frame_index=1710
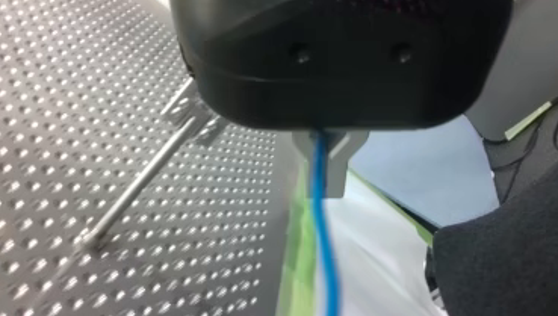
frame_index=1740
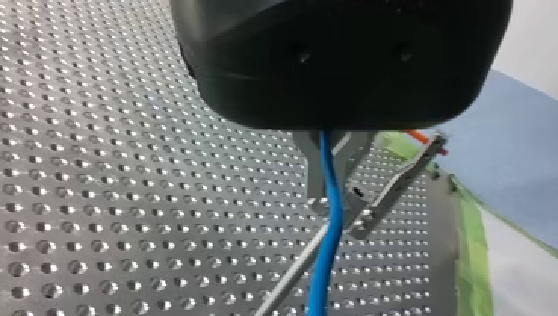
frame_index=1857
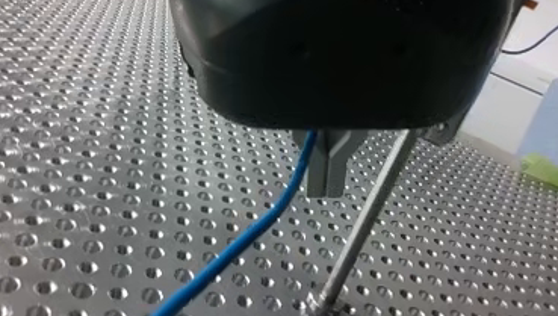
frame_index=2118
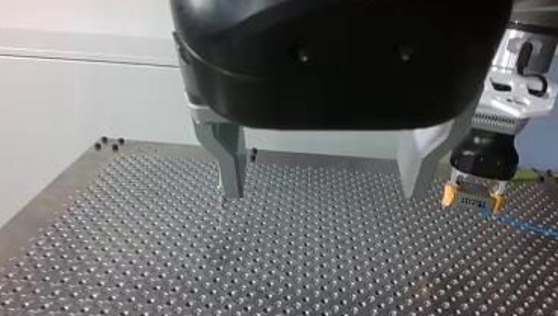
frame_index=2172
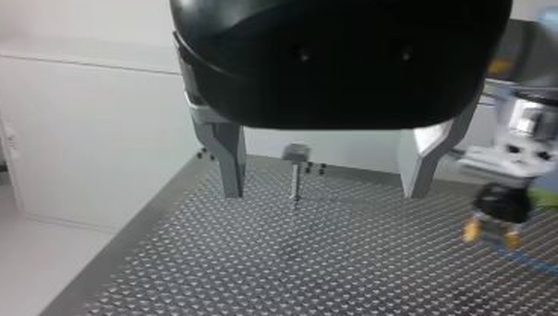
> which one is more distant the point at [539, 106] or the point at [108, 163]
the point at [108, 163]
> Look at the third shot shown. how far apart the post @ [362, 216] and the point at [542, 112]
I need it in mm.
757 mm
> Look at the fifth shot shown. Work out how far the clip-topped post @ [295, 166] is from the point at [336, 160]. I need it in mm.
675 mm
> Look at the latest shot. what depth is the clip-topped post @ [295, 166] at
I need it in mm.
831 mm
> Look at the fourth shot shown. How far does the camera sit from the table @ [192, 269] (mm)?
524 mm
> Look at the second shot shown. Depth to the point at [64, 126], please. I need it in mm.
336 mm
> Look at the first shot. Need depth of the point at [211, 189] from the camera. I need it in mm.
435 mm
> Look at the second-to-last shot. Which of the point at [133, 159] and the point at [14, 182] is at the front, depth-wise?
the point at [133, 159]
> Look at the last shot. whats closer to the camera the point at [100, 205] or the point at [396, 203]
the point at [396, 203]
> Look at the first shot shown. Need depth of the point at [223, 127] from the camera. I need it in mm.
260 mm
